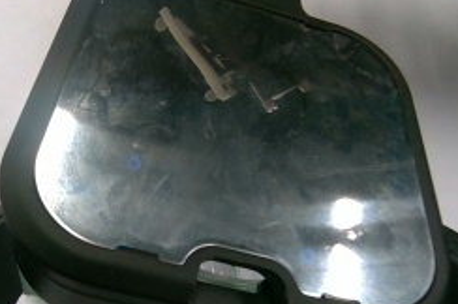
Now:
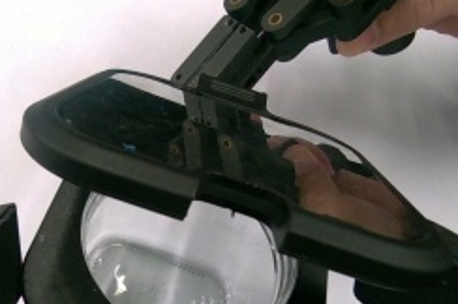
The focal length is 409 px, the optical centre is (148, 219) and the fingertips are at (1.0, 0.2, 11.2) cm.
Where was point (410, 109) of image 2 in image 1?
[433, 58]
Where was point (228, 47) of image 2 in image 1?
out of view
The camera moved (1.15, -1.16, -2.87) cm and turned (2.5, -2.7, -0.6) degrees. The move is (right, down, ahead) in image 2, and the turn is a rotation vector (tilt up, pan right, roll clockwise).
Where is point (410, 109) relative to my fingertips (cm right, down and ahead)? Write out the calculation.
Match in image 1: (433, 58)
Lens distortion: small
Corrected for the turn = (433, 58) rotated by (-2.5, 2.7, 0.6) degrees = (459, 76)
Parallax in x = 459 − 410 = 49 px
Pixels from centre = 459 − 148 = 311 px
Depth = (focal length × move right − pixels from centre × move ahead) / parallax = (409 × 1.15 − 311 × (-2.87)) / 49 = (470.35 − (-892.57)) / 49 = 1362.92 / 49 = 27.8 cm
Right of the camera ≈ 18.0 cm
Down from the camera ≈ -7.6 cm
Offset = (right, down, depth) − fingertips = (18.0, -7.6, 27.8) − (1.0, 0.2, 11.2) = (17.0, -7.8, 16.6) cm
If I closed now, would that point be between the fingertips? no
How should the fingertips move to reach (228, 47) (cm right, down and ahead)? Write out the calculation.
Match in image 1: out of view, so can't triangulate
Depth ≈ 15.2 cm
Right of the camera = (x − centre x) × depth / focal length = (228 − 148) × 15.2 / 409 = 3.0 cm
Down from the camera = (y − centre y) × depth / focal length = (47 − 219) × 15.2 / 409 = -6.4 cm
Offset = (right, down, depth) − fingertips = (3.0, -6.4, 15.2) − (1.0, 0.2, 11.2) = (2.0, -6.6, 4.0) cm
If I closed now, would that point be between the fingertips? no
